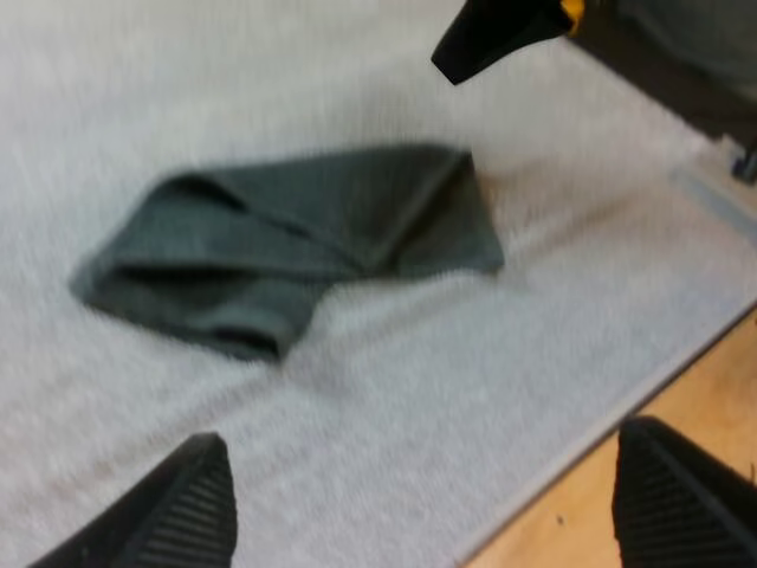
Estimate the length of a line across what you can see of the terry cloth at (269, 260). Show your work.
Real size ≈ 29.2 cm
Edge pixels: (72, 287), (493, 230)
Size in pixels = sqrt((493 - 72)^2 + (287 - 230)^2) = 425 px
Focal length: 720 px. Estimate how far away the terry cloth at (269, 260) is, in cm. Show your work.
Distance from the camera = focal length * real size / size in pixels = 720 * 29.2 / 425 = 49.5 cm
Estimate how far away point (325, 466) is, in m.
0.396
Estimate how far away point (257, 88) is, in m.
0.597
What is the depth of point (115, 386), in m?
0.400
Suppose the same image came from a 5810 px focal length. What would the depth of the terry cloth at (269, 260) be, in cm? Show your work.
Distance from the camera = focal length * real size / size in pixels = 5810 * 29.2 / 425 = 399.2 cm
